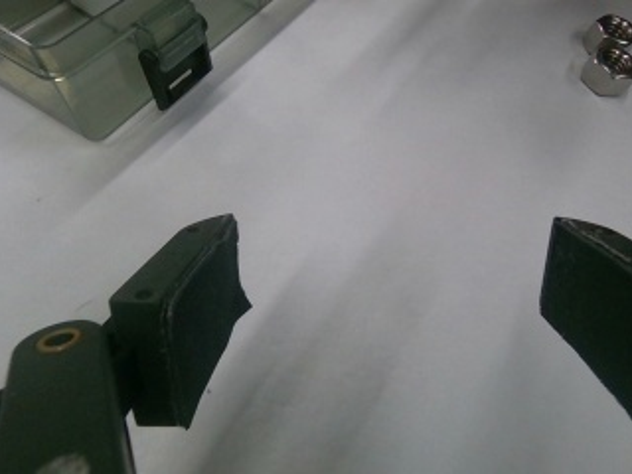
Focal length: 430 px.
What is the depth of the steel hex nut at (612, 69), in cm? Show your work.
Physical size ≈ 2.3 cm
Endpoints: (592, 90), (628, 54)
Size in the image = sqrt((628 - 592)^2 + (90 - 54)^2) = 51 px
Depth = focal length * physical size / size in the image = 430 * 2.3 / 51 = 19.4 cm
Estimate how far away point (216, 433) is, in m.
0.116
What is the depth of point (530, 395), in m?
0.134
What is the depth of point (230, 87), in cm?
17.2
